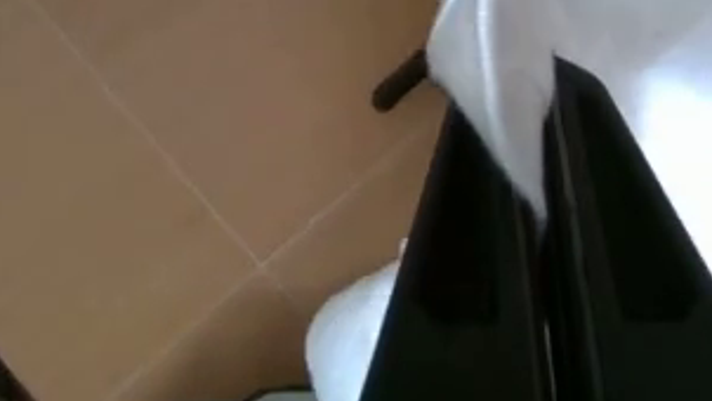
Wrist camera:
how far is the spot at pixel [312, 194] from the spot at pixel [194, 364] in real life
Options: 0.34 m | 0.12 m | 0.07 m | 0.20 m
0.34 m
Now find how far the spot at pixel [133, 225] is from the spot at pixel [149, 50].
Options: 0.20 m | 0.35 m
0.35 m
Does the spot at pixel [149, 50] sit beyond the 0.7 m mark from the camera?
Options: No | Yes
Yes
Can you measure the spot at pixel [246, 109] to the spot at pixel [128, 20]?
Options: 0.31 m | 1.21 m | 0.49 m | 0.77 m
0.31 m
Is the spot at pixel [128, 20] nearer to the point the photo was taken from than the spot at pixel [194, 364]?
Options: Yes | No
No
